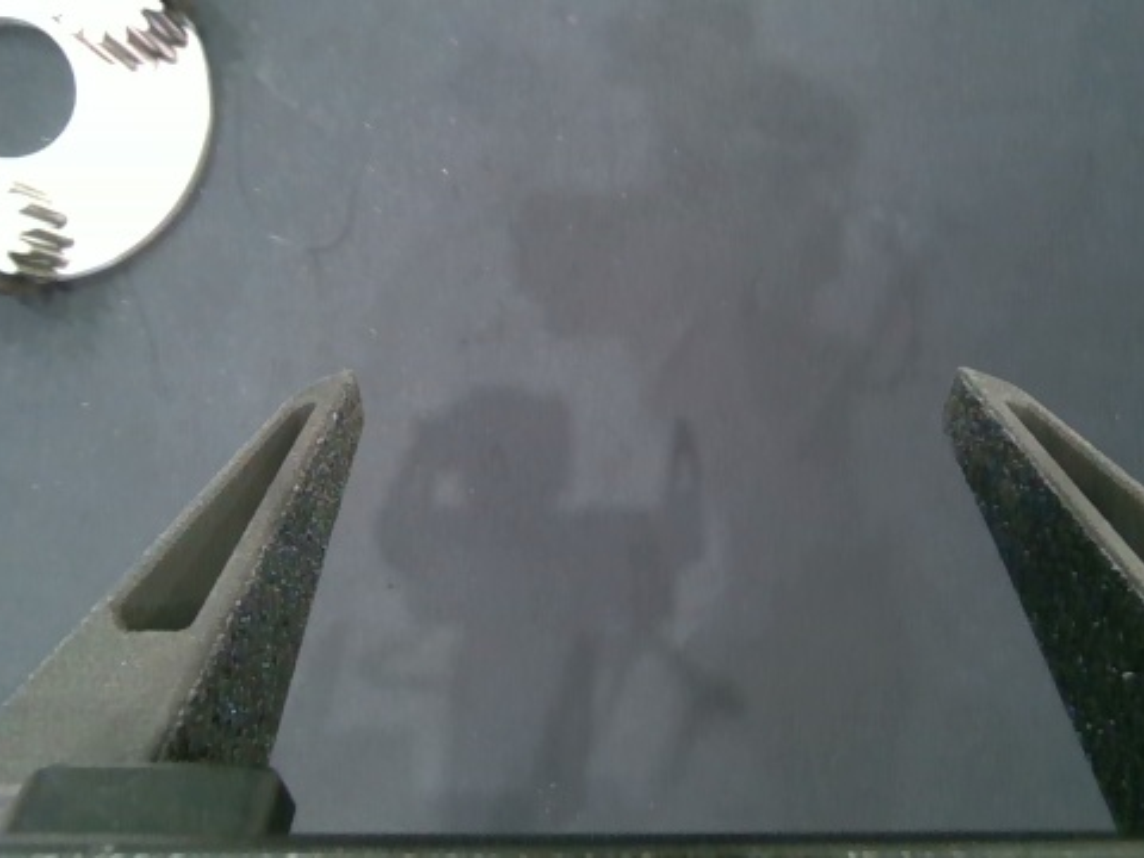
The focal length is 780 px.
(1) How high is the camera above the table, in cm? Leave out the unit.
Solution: 31.1
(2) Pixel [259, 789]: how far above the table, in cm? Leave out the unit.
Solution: 24.6
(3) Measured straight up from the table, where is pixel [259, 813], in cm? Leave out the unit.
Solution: 24.8
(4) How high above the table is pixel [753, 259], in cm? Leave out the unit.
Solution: 0.0
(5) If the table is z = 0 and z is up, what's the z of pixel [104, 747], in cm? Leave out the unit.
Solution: 24.3
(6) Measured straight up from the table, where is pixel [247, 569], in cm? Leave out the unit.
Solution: 22.4
